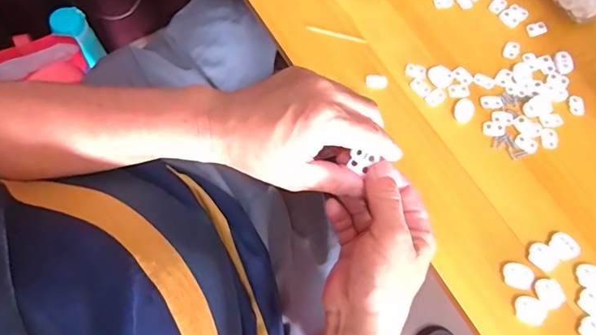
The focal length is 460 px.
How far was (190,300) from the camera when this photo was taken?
1.030ft

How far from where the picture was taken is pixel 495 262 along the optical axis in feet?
1.311

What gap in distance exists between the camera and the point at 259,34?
1.846ft

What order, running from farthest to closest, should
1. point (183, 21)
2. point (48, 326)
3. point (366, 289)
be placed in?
1. point (183, 21)
2. point (366, 289)
3. point (48, 326)

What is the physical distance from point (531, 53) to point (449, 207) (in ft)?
0.576

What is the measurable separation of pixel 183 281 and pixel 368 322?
0.421 ft

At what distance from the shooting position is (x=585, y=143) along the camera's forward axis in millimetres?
437

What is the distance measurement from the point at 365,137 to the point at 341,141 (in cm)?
1.9

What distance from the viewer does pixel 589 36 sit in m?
0.480

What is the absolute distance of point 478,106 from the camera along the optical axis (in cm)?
44.4

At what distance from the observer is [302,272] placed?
46.3 centimetres

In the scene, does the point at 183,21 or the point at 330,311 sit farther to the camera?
the point at 183,21

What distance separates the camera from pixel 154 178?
15.49 inches

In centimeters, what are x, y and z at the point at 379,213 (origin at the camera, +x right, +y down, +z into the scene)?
(5.6, 3.3, 33.2)

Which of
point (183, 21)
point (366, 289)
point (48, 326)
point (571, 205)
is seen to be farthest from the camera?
point (183, 21)

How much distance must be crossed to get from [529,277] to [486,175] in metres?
0.091

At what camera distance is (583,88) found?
1.498 feet

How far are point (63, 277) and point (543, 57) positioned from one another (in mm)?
455

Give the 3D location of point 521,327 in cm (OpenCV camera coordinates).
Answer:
(17.6, 12.6, 38.1)

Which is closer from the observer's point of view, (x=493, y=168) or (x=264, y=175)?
(x=264, y=175)

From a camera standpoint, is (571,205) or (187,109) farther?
(571,205)

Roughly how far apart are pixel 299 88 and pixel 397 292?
6.10 inches

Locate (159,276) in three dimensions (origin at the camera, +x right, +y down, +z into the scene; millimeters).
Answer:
(-92, 72, 301)
